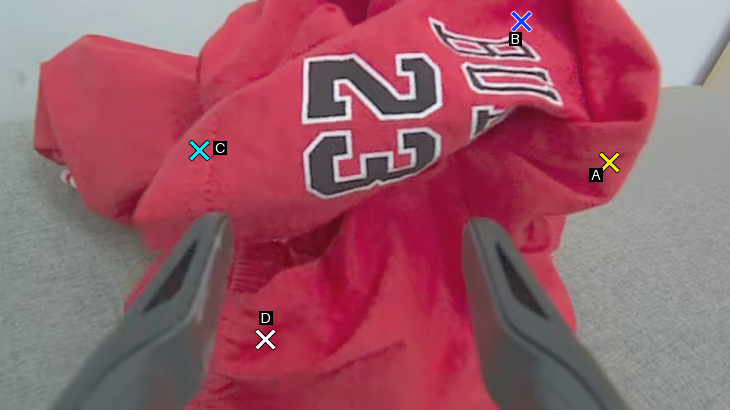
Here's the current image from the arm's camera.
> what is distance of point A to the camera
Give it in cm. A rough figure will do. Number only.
13
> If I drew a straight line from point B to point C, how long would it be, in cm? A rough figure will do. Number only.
8
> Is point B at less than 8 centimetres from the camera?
no
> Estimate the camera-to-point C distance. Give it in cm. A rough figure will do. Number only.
13
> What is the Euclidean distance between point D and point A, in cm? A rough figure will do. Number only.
9
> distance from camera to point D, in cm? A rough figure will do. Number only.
14
